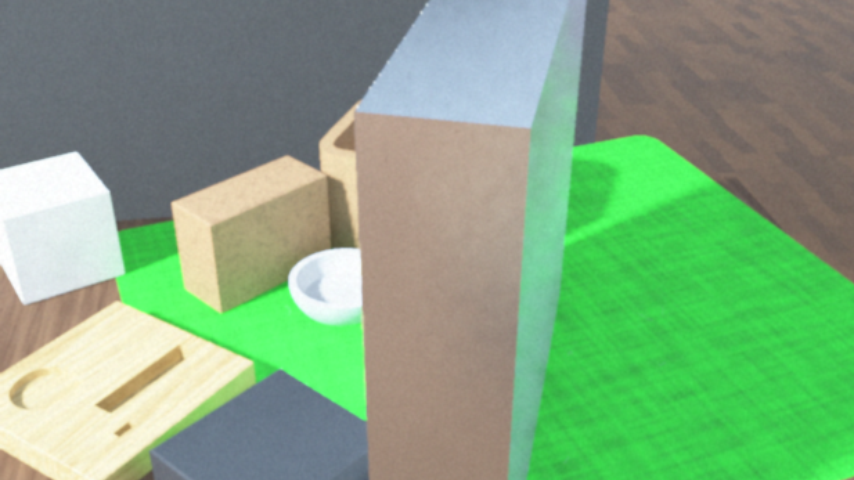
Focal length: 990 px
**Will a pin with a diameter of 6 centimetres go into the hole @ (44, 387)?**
No

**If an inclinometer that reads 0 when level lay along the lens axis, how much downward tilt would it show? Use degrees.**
31

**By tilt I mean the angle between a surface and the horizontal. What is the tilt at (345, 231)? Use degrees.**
90

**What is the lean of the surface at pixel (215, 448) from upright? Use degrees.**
90

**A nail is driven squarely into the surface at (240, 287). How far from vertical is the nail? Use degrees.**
90

